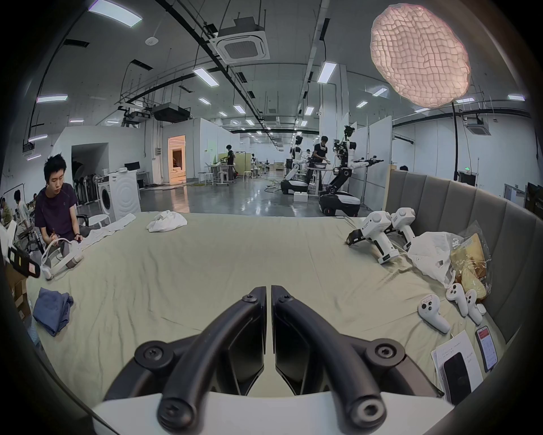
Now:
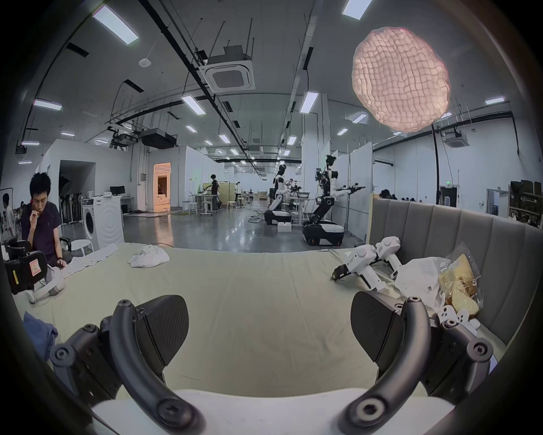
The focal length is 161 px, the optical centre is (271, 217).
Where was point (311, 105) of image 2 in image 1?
[329, 76]
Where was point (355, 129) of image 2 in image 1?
[375, 103]
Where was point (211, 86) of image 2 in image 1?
[224, 58]
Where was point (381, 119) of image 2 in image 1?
[401, 91]
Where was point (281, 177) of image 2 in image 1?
[298, 146]
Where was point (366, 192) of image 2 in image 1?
[385, 165]
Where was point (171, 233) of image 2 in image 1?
[188, 203]
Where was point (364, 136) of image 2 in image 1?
[385, 110]
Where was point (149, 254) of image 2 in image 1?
[167, 219]
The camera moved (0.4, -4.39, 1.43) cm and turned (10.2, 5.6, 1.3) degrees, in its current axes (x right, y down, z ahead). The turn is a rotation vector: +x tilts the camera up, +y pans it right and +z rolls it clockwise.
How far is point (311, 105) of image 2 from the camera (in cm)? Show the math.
Match in image 1: (329, 76)
Lens distortion: too large to triangulate
Estimated depth ≈ 377.3 cm
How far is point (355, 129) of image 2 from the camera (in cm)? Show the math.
Match in image 1: (375, 103)
Lens distortion: too large to triangulate
Estimated depth ≈ 634.7 cm
